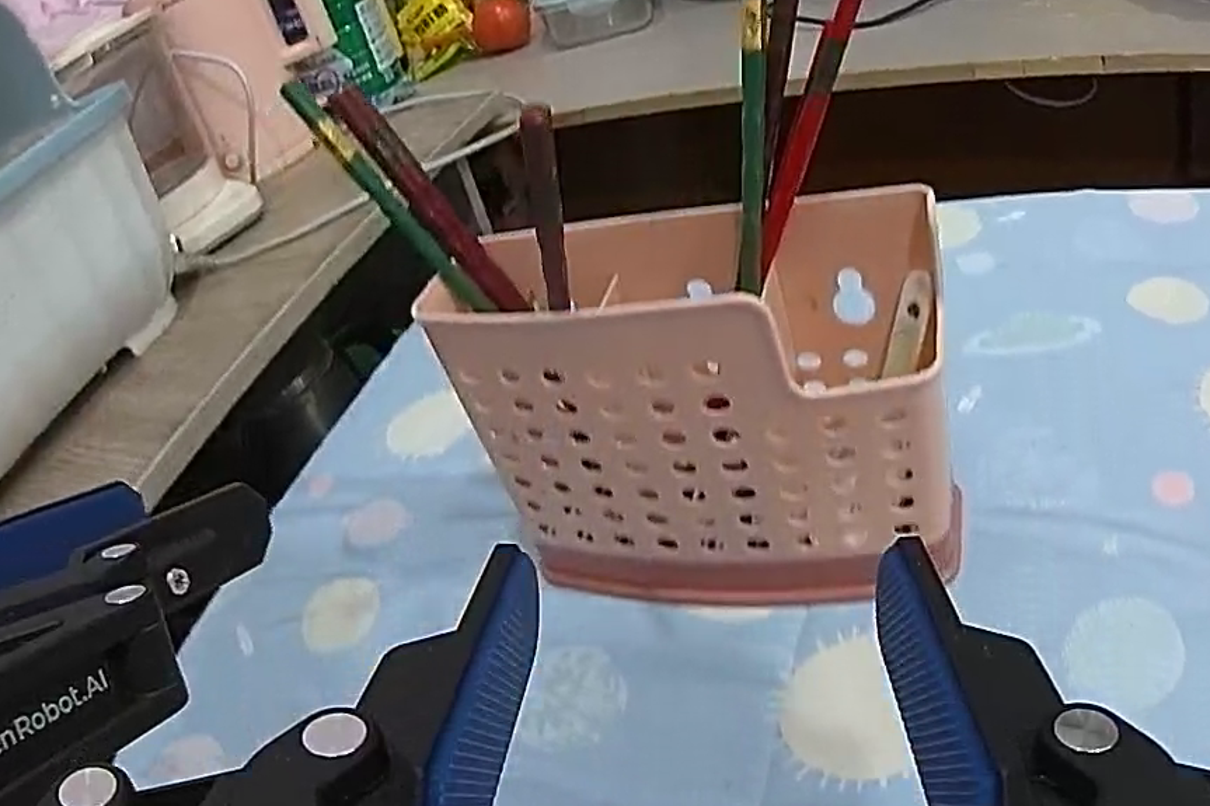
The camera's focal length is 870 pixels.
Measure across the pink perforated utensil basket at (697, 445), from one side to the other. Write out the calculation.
True size ≈ 15.9 cm
Opposite edges: (669, 211), (711, 601)
Size in the image = sqrt((711 - 669)^2 + (601 - 211)^2) = 392 px
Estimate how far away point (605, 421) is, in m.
0.31
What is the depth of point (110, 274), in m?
0.49
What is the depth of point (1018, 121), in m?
0.81
